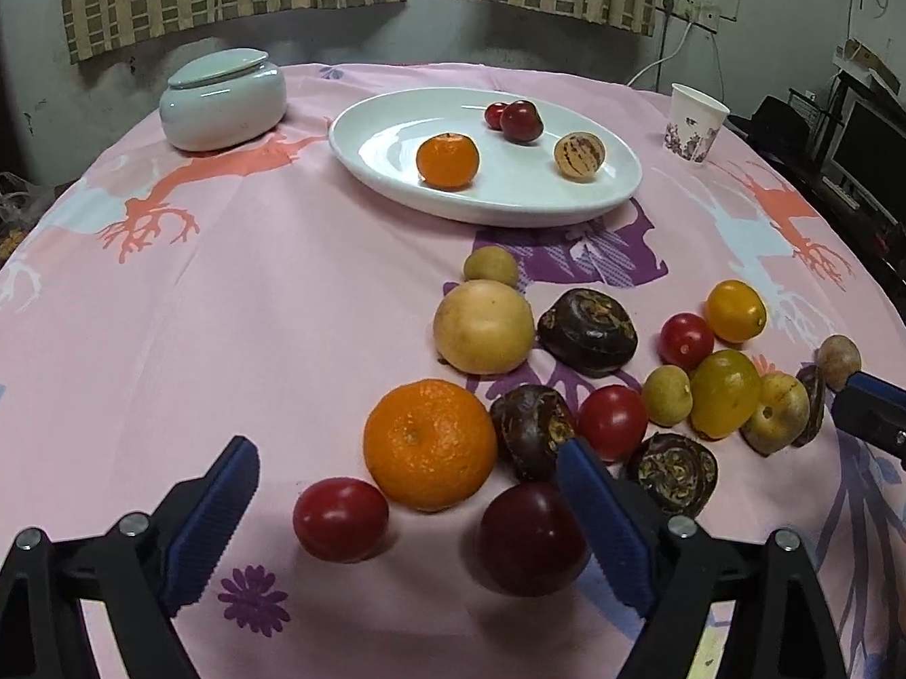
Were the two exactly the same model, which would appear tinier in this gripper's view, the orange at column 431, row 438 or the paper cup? the paper cup
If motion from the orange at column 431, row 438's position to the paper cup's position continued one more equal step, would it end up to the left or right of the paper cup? right
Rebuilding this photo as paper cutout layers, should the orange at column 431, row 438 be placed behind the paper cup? no
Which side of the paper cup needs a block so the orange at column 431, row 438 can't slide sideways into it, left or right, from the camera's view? left
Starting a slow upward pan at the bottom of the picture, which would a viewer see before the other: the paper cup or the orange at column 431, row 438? the orange
